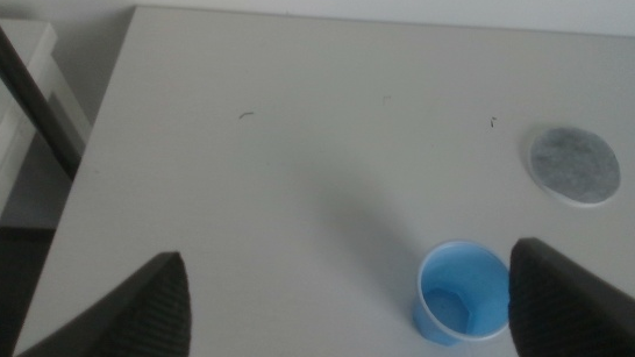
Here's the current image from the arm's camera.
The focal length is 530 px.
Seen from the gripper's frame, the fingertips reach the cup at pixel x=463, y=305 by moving 10.2 cm right, 20.8 cm down and 26.5 cm forward.
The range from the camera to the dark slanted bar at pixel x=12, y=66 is 40.4 cm.
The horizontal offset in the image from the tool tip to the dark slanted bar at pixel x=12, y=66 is 25.2 cm left.
